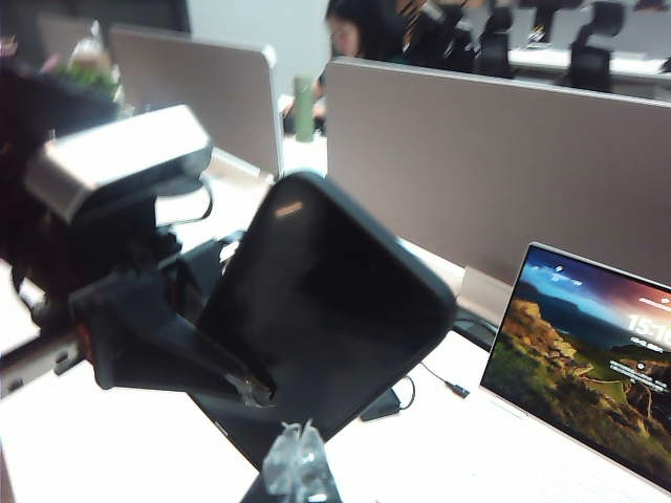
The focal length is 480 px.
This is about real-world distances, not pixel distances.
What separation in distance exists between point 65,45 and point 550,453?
2903 millimetres

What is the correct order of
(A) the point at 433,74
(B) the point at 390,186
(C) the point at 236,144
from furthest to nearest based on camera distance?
(C) the point at 236,144 → (B) the point at 390,186 → (A) the point at 433,74

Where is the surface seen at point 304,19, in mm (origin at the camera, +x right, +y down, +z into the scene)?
(-313, -1949, 4046)

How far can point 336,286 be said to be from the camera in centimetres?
17.6

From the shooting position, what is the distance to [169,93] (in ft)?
5.38

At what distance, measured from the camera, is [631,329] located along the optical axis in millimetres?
507

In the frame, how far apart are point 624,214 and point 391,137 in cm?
41.3

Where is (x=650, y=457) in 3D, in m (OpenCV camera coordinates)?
(0.321, 0.215, 0.494)

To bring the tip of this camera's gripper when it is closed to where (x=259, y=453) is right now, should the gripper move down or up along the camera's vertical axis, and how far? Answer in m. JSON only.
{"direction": "down", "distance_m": 0.067}

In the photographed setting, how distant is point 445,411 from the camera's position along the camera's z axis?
587 mm

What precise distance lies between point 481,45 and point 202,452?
11.869 ft

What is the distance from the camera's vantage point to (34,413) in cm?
57.8

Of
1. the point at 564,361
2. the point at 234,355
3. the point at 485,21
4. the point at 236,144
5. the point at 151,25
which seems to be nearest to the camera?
the point at 234,355

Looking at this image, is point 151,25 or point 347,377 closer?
point 347,377

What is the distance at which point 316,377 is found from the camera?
7.93 inches

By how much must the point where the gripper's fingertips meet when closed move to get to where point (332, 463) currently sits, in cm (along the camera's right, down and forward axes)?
(-0.1, 19.6, 42.5)

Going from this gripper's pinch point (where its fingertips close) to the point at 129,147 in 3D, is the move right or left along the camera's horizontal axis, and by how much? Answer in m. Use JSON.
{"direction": "left", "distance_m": 0.074}

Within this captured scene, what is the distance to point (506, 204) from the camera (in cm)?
73.3

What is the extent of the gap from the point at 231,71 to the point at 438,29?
9.722ft

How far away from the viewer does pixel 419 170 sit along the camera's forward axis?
33.43 inches

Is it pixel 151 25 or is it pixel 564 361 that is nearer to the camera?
pixel 564 361

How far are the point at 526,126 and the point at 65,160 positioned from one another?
62.7 centimetres

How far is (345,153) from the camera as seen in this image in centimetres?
99.7

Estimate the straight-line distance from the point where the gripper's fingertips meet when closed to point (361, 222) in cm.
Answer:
8.1

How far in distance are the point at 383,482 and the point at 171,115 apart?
0.44 m

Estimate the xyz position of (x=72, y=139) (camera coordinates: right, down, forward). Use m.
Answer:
(-0.099, -0.041, 0.177)
